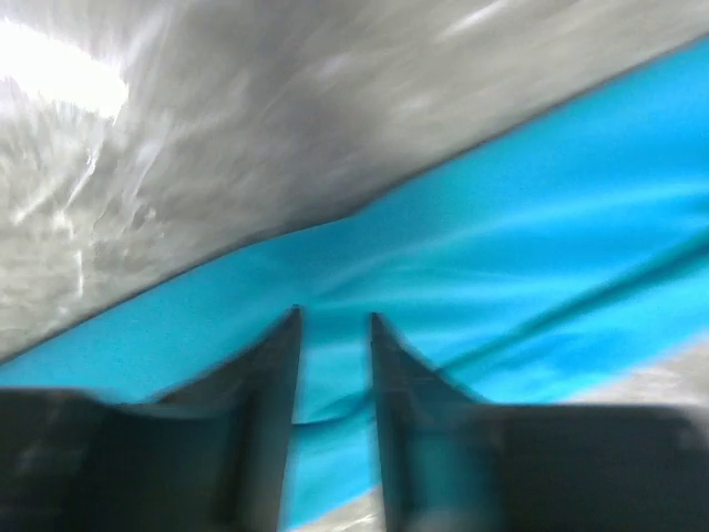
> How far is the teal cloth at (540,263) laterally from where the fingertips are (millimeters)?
About 94 mm right.
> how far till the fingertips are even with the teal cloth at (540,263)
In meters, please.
0.052 m in the pointing direction.
